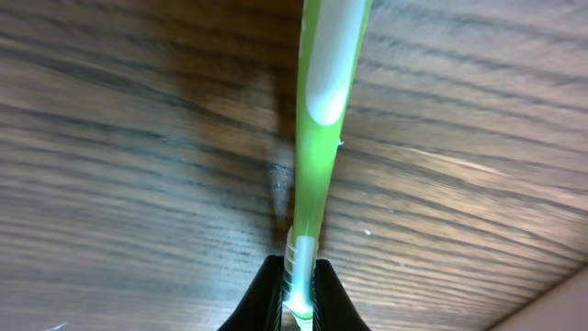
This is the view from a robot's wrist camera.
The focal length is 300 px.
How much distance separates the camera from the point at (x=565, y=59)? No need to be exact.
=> about 7 centimeters
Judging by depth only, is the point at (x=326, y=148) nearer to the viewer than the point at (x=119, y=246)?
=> yes
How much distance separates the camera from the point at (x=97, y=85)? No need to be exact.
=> about 6 centimeters
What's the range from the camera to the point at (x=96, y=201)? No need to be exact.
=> about 8 centimeters
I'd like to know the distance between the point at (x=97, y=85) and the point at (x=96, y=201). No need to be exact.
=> about 3 centimeters
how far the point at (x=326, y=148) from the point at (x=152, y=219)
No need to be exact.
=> about 5 centimeters
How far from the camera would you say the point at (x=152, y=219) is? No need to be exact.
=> about 9 centimeters
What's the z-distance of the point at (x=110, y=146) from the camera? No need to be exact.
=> about 7 centimeters
